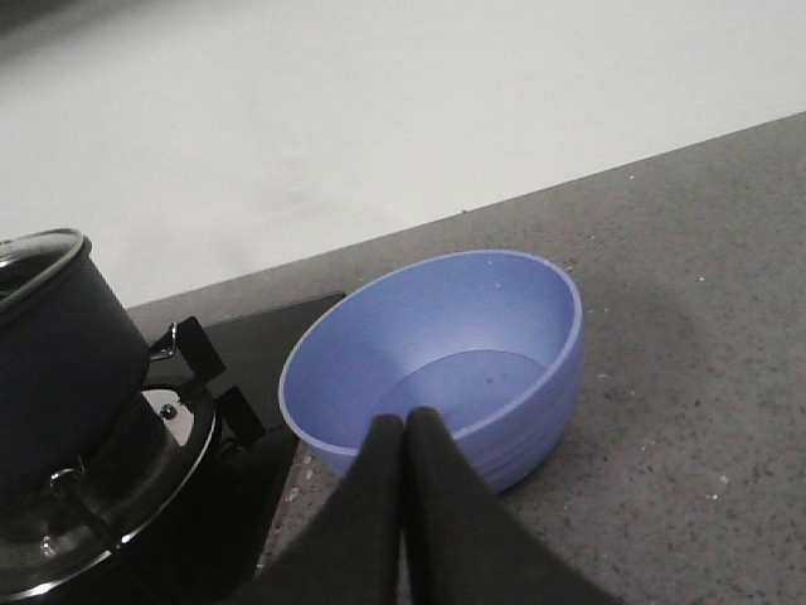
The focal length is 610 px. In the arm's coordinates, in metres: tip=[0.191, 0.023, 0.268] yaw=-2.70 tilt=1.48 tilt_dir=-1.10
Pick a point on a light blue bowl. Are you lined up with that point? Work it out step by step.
Light blue bowl: pixel (469, 334)
Where the gripper would land, going straight down: below the picture
Offset right in the picture ~ -0.002 m
Offset up in the picture ~ 0.216 m
Picture right, in the arm's axes = (cos(yaw), sin(yaw)) = (cos(-2.70), sin(-2.70)) = (-0.904, -0.427)
Picture up, in the arm's axes = (-sin(yaw), cos(yaw)) = (0.427, -0.904)
Move = offset right * picture right + offset up * picture up = -0.002 * (-0.904, -0.427) + 0.216 * (0.427, -0.904) = (0.094, -0.194) m
Target = tip + move = (0.191, 0.023) + (0.094, -0.194) = (0.285, -0.171) m
Distance to move = sqrt(0.094**2 + (-0.194)**2) = 0.216 m
Lined up (within 0.02 m)? 0.216 >= 0.02, so no
